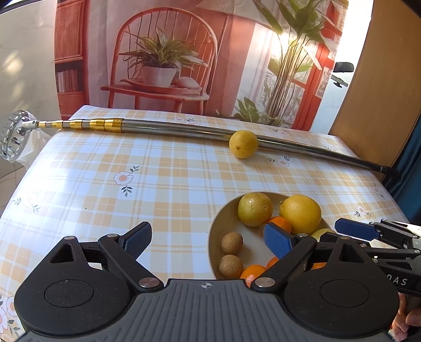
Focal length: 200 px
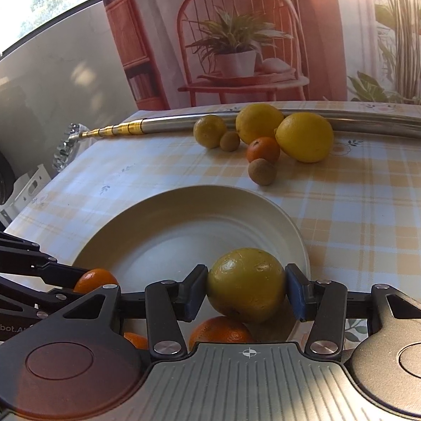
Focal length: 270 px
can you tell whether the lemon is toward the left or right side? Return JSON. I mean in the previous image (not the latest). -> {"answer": "right"}
